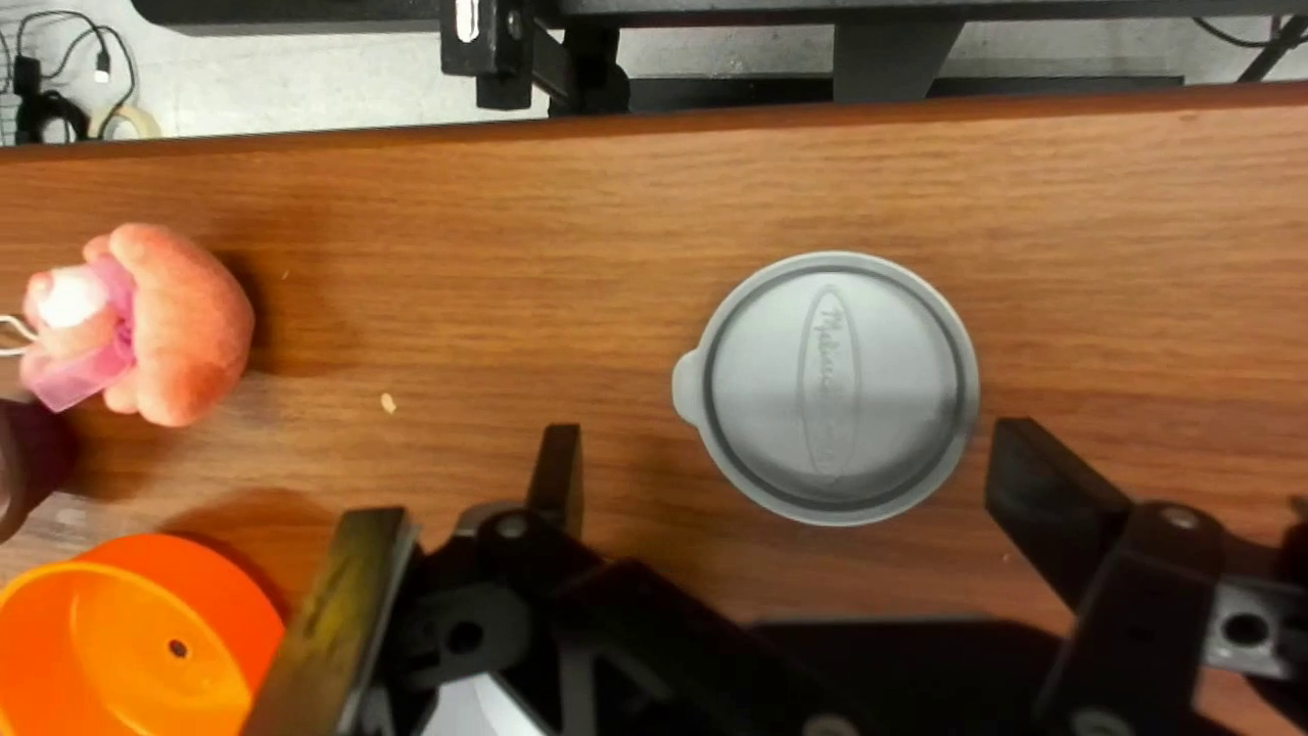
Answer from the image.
Q: Would you say the lid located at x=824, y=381 is narrower than 100 mm? (Y/N)
A: Y.
Q: answer left or right: which way must the pale salmon-pink plush toy move to be horizontally centred in the image?
A: Right.
Q: To get the lid over to the pale salmon-pink plush toy, would it have to go right or left in the image?
A: Left.
